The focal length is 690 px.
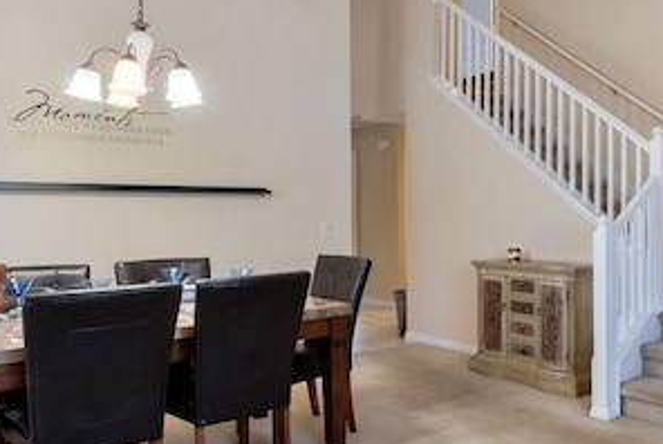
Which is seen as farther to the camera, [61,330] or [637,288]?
[637,288]

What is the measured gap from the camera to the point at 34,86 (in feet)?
14.6

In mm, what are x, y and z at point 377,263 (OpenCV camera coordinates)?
(620, 528, 8779)

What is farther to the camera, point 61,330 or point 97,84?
point 97,84

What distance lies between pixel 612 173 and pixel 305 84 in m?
2.41

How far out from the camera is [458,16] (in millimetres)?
5925

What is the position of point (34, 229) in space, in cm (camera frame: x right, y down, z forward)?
(-176, 4, 447)

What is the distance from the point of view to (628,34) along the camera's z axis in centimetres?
560

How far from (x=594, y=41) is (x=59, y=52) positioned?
4286 mm

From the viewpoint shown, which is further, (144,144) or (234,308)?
(144,144)

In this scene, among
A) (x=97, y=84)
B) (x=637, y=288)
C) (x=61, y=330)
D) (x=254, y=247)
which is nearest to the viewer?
(x=61, y=330)

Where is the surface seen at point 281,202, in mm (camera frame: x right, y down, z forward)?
(-346, -143, 5187)

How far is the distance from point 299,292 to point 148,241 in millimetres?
1966

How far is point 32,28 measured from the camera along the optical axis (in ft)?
14.6

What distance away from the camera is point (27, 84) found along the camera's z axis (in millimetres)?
4444

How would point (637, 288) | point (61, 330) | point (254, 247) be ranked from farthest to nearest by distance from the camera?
point (254, 247) > point (637, 288) > point (61, 330)

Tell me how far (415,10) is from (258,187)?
246cm

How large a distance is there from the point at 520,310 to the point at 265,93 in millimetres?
2439

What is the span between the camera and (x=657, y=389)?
3.82m

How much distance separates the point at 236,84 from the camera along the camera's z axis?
5.05 meters

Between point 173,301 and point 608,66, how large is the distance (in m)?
4.64

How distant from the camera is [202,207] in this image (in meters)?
4.96

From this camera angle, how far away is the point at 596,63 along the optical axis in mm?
5863
